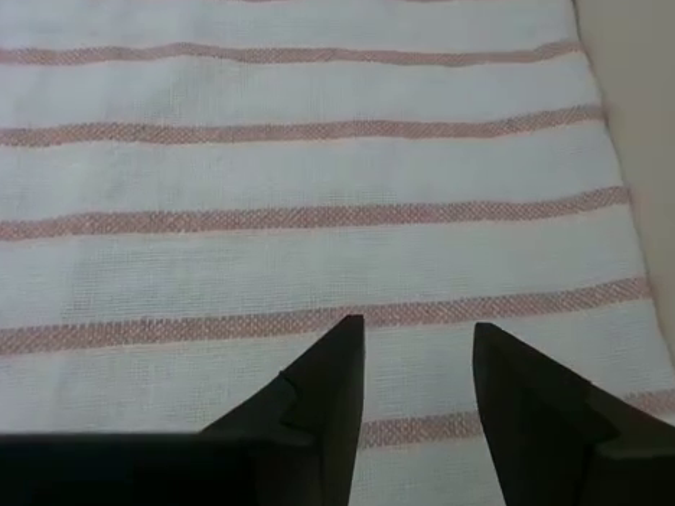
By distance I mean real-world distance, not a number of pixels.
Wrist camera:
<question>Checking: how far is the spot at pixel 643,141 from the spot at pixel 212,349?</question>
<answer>0.17 m</answer>
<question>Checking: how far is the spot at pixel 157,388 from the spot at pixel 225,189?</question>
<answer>0.06 m</answer>
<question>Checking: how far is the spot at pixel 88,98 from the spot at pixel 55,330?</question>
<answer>0.08 m</answer>
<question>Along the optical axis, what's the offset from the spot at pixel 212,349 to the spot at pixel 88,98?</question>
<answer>0.03 m</answer>
